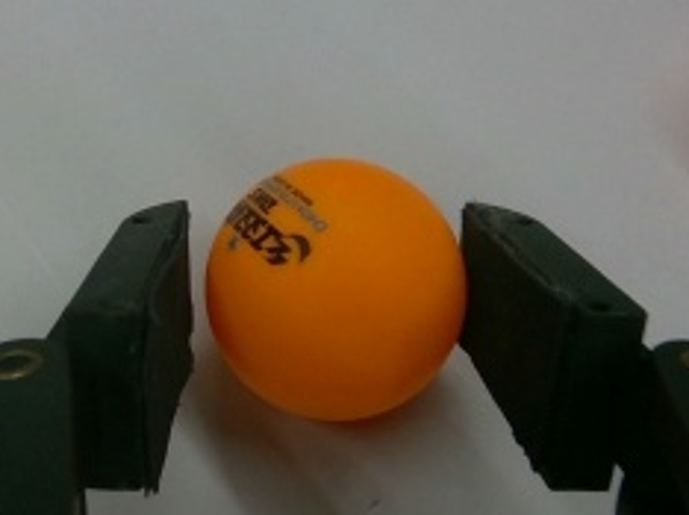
Q: What gripper opening do I need for the orange ball? (Unit: millimeters)
A: 32
Q: Camera distance of the orange ball? (Unit: millimeters)
A: 70
